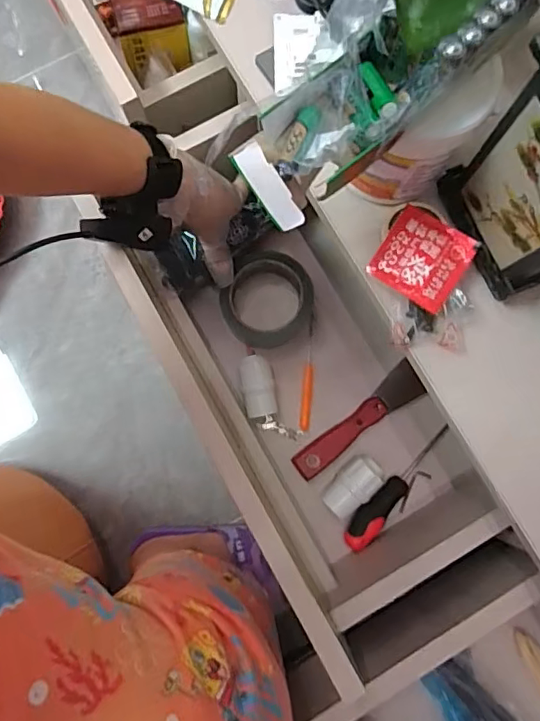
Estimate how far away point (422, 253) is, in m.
0.41
